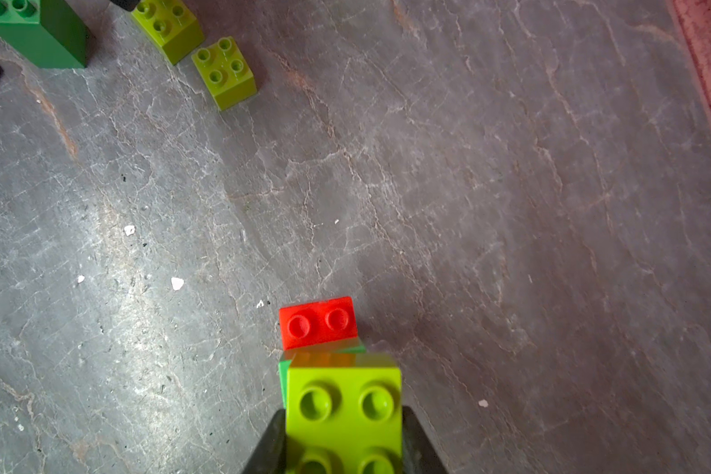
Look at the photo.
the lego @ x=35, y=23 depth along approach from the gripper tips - 16 cm.
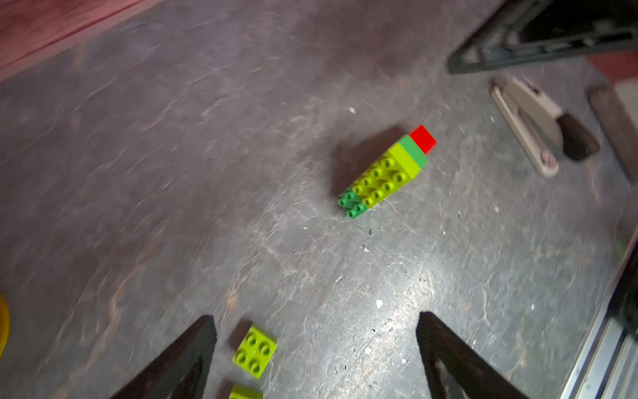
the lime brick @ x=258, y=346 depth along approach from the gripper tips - 7 cm.
